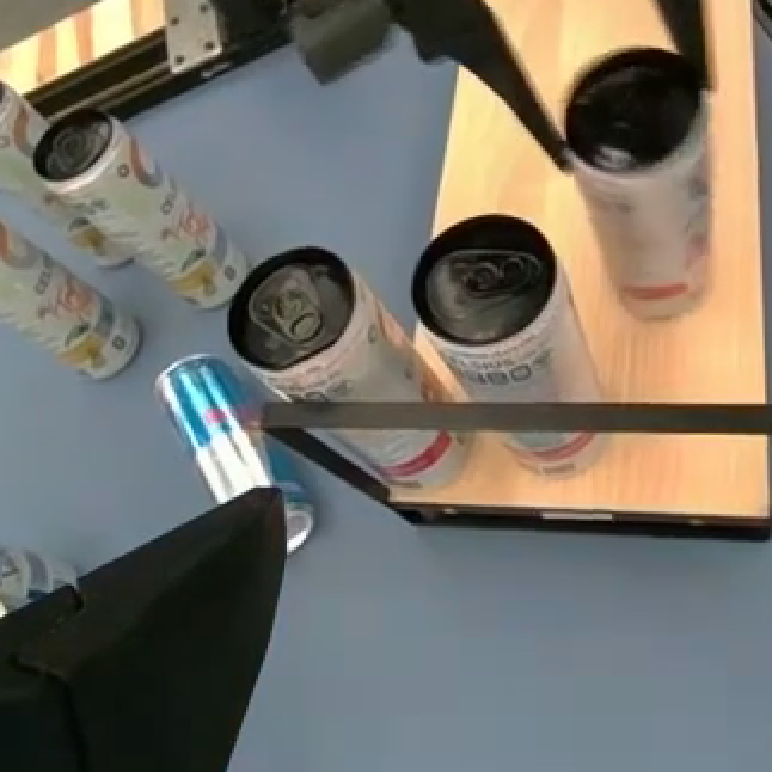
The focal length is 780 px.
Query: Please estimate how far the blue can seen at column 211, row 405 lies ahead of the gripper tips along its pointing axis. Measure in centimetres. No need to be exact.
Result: 34 centimetres
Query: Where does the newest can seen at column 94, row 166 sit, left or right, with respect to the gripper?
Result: left
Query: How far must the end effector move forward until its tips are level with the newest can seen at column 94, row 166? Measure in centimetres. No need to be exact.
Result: 36 centimetres
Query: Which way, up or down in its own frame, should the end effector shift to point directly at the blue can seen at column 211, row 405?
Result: down
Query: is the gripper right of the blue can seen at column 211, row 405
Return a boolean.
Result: true
